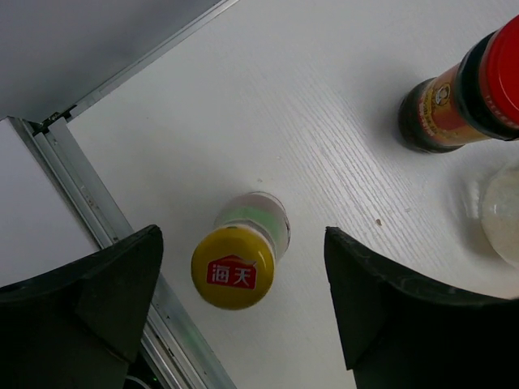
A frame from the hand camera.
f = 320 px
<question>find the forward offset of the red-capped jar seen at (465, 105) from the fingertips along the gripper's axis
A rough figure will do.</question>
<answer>8 cm</answer>
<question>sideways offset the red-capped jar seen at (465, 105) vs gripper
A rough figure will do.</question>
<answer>13 cm to the right</answer>
